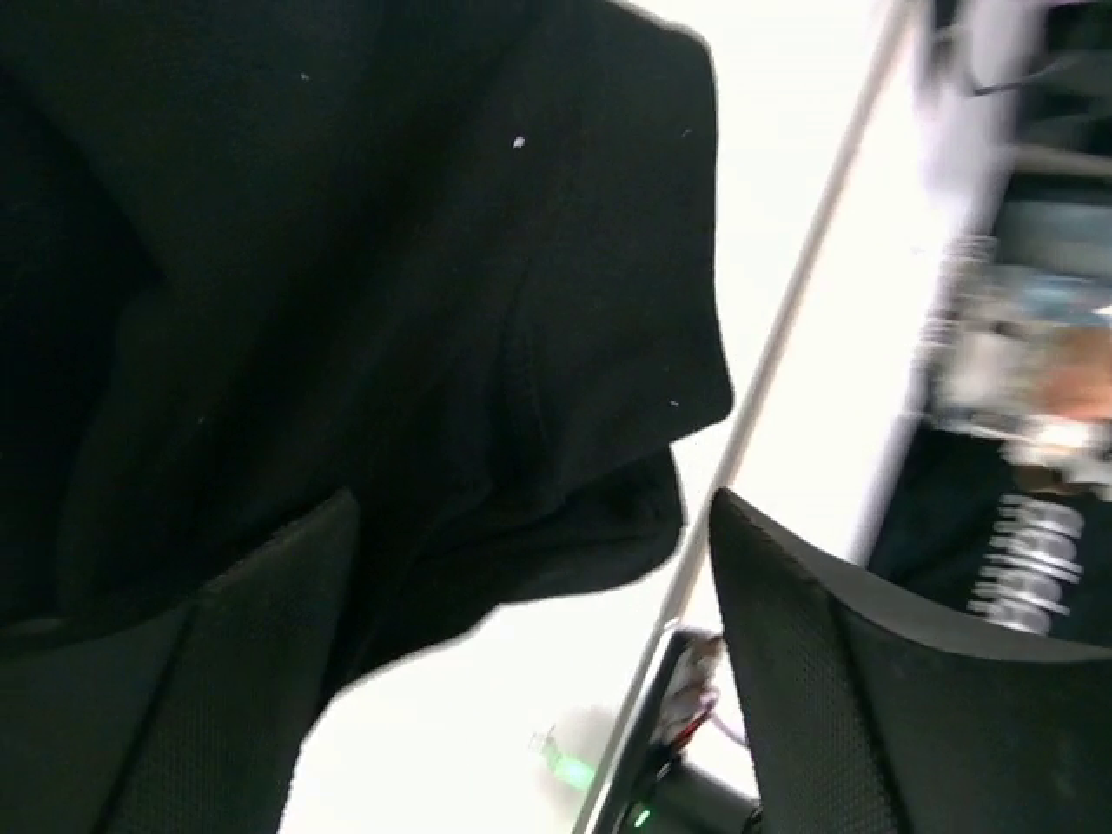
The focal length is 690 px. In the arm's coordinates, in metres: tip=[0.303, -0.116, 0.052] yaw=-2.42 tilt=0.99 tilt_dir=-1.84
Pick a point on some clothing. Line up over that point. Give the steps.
Clothing: at (379, 251)
Where the gripper would land: (466, 473)
Error right in the picture: about -0.015 m
Error up in the picture: about 0.053 m
Picture right, in the arm's axes = (cos(yaw), sin(yaw)) = (cos(-2.42), sin(-2.42)) = (-0.751, -0.661)
Picture up, in the arm's axes = (-sin(yaw), cos(yaw)) = (0.661, -0.751)
Move = error right * picture right + error up * picture up = -0.015 * (-0.751, -0.661) + 0.053 * (0.661, -0.751) = (0.046, -0.030) m
Target = tip + move = (0.303, -0.116) + (0.046, -0.030) = (0.349, -0.146) m
Length of the move = sqrt(0.046^2 + (-0.030)^2) = 0.055 m
Lined up already (within 0.02 m)? 0.055 >= 0.02, so no
